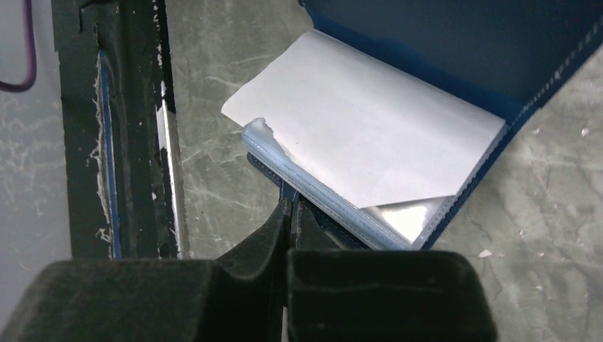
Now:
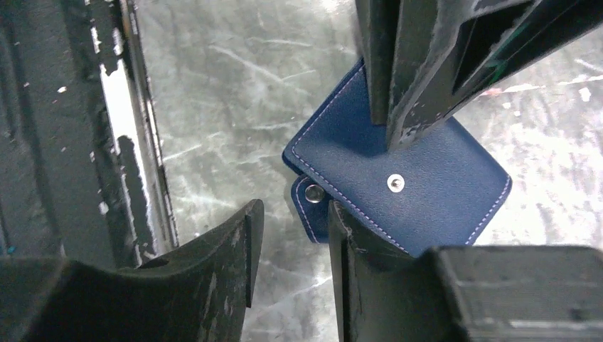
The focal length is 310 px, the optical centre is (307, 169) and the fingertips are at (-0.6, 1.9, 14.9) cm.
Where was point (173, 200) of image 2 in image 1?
[185, 192]
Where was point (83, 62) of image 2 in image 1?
[149, 105]
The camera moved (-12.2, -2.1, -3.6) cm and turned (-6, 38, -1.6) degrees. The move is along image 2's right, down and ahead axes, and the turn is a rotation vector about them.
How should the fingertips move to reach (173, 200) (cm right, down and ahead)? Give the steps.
Match in image 1: (185, 192)
Lens distortion: small
Corrected for the turn = (185, 192) rotated by (6, -38, 1.6) degrees = (-219, 152)
Disparity in x = -219 - 173 = -392 px
Pixels from centre = -219 - 307 = -526 px
Depth = (focal length * move right - pixels from centre * move ahead) / disparity = (310 * (-12.2) - (-526) * (-3.6)) / (-392) = (-3782 - 1893.6) / (-392) = -5675.6 / (-392) = 14.5 cm
Right of the camera = (x - centre x) * depth / focal length = (173 - 307) * 14.5 / 310 = -6.3 cm
Down from the camera = (y - centre y) * depth / focal length = (200 - 169) * 14.5 / 310 = 1.4 cm
Offset = (right, down, depth) - fingertips = (-6.3, 1.4, 14.5) - (-0.6, 1.9, 14.9) = (-5.7, -0.5, -0.4) cm
Would closing now pinch that exact spot? no
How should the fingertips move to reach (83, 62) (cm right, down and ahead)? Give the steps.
Match in image 1: (149, 105)
Lens distortion: small
Corrected for the turn = (149, 105) rotated by (6, -38, 1.6) degrees = (-382, -42)
Disparity in x = -382 - 83 = -465 px
Pixels from centre = -382 - 307 = -689 px
Depth = (focal length * move right - pixels from centre * move ahead) / disparity = (310 * (-12.2) - (-689) * (-3.6)) / (-465) = (-3782 - 2480.4) / (-465) = -6262.4 / (-465) = 13.5 cm
Right of the camera ≈ -9.9 cm
Down from the camera ≈ -4.7 cm
Offset = (right, down, depth) - fingertips = (-9.9, -4.7, 13.5) - (-0.6, 1.9, 14.9) = (-9.3, -6.6, -1.4) cm
Would closing now pinch that exact spot? no
